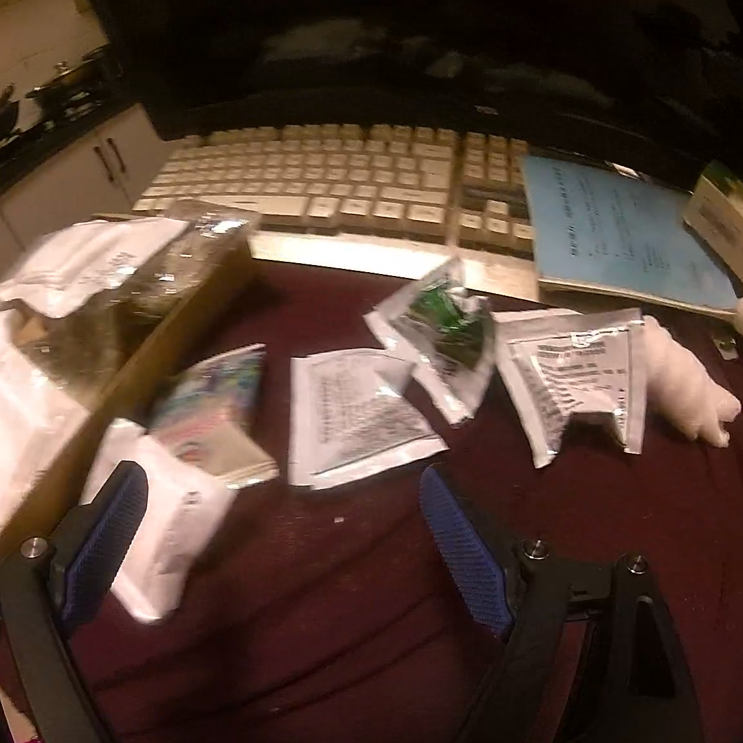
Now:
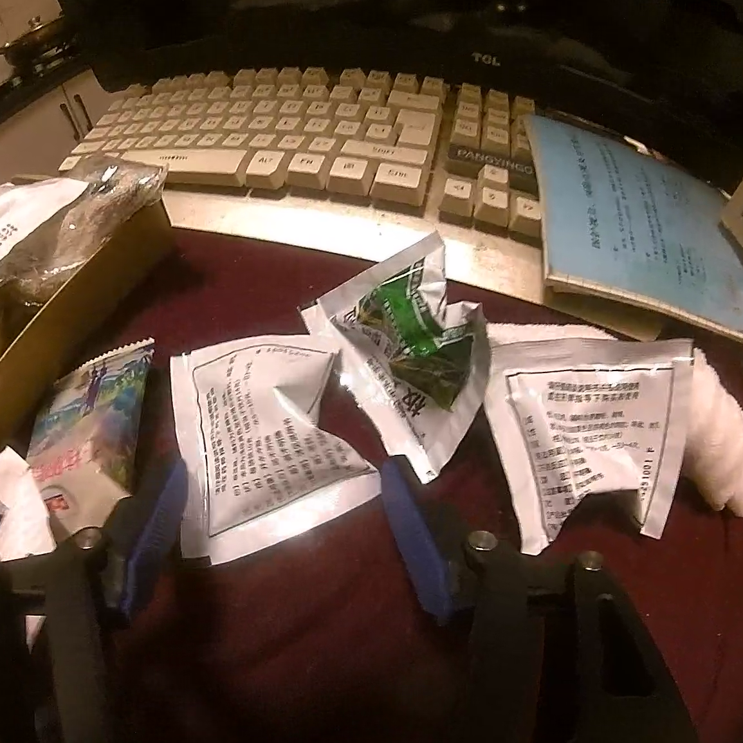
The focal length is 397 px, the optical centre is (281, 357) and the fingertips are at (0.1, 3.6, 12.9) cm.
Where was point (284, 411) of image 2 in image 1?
[375, 393]
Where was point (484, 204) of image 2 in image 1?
[490, 231]
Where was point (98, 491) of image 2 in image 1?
[232, 446]
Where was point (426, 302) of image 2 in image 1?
[452, 299]
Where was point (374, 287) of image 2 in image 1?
[415, 294]
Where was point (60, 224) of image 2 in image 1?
[166, 253]
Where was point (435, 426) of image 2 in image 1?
[466, 383]
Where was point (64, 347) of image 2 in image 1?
[179, 350]
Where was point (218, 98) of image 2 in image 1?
[273, 150]
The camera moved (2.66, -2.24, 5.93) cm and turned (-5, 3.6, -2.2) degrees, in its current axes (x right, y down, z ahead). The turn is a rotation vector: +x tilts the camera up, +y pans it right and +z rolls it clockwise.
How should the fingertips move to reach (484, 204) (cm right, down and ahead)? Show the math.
In image 1: (490, 231)
Lens distortion: too large to triangulate
Depth ≈ 15.9 cm
Right of the camera ≈ 9.5 cm
Down from the camera ≈ -7.2 cm
Offset = (right, down, depth) − fingertips = (9.5, -7.2, 15.9) − (0.1, 3.6, 12.9) = (9.4, -10.8, 3.0) cm
Would closing now pinch that exact spot? no
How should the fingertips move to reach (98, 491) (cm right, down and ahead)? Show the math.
In image 1: (232, 446)
Lens distortion: too large to triangulate
Depth ≈ 11.2 cm
Right of the camera ≈ -5.9 cm
Down from the camera ≈ 4.3 cm
Offset = (right, down, depth) − fingertips = (-5.9, 4.3, 11.2) − (0.1, 3.6, 12.9) = (-6.0, 0.7, -1.7) cm
Would closing now pinch that exact spot? no
